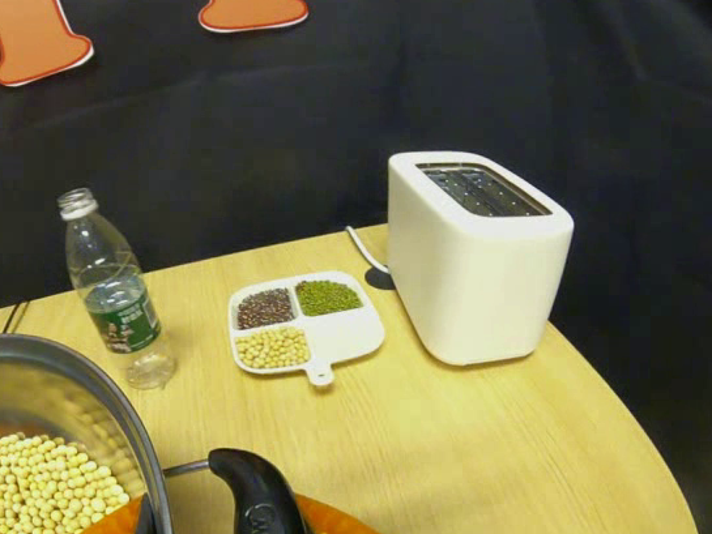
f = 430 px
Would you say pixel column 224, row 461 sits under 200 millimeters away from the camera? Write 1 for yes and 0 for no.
1
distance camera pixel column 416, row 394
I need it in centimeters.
around 34.2 centimeters
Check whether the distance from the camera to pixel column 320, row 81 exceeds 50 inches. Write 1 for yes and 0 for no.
0
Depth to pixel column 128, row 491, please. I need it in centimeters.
around 14.2 centimeters
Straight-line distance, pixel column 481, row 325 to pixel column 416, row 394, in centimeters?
around 8.5 centimeters
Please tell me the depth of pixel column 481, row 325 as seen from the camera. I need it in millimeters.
around 337 millimeters
